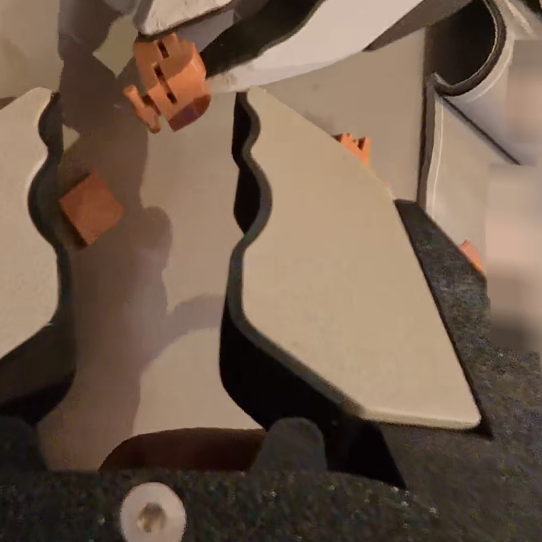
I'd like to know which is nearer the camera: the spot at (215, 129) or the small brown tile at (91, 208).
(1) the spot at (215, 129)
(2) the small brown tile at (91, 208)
(2) the small brown tile at (91, 208)
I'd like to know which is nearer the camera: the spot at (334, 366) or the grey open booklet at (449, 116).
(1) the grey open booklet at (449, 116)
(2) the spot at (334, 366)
(2) the spot at (334, 366)
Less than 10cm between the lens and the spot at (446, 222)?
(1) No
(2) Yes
(1) No
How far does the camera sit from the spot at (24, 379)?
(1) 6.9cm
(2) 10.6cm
(1) 6.9cm
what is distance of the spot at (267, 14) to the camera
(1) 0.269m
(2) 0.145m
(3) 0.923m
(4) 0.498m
(2) 0.145m
